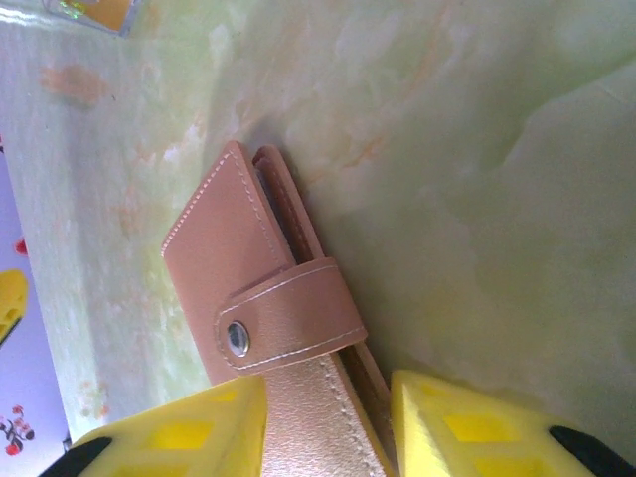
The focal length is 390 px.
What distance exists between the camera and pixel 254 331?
10.2cm

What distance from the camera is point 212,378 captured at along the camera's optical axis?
0.138m

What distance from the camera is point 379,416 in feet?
0.312

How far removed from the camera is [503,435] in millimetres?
66

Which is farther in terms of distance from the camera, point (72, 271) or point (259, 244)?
point (72, 271)

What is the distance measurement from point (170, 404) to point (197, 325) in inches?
2.61

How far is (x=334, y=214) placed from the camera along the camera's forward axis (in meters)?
0.106

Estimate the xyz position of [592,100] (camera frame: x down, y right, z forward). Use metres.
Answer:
(-0.022, 0.044, 0.061)

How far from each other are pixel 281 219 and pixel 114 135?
0.531 ft

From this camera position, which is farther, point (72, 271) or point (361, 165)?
point (72, 271)

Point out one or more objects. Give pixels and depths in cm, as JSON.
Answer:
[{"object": "card holder", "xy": [268, 289], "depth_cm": 9.6}]

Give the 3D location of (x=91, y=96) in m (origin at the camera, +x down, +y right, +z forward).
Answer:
(-0.088, -0.142, 0.238)

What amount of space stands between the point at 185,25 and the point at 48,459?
0.729 m

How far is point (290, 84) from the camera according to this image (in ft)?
0.362

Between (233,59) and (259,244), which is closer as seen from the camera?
(259,244)

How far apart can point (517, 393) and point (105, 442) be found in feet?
0.251

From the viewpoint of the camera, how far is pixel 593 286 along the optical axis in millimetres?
65

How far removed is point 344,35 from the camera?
0.308 feet
